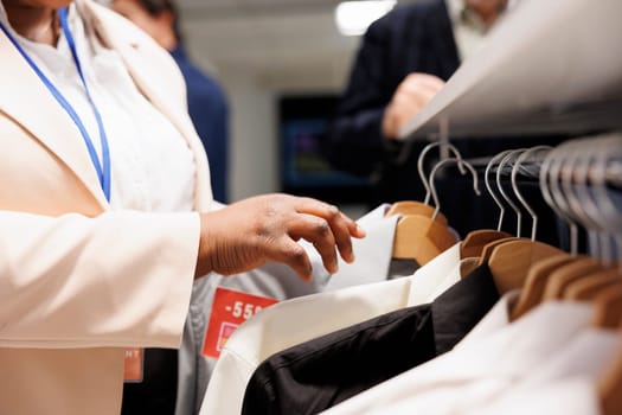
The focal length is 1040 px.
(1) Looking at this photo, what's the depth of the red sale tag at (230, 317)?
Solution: The depth is 116.8 centimetres.
